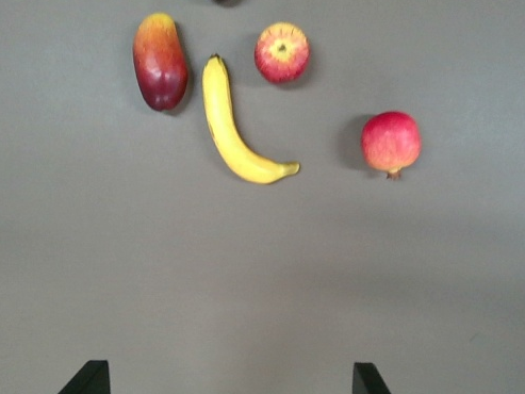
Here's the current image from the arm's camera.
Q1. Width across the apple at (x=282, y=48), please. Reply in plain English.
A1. Probably around 6.7 cm.

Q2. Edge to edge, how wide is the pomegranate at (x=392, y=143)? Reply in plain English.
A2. Best guess: 7.7 cm.

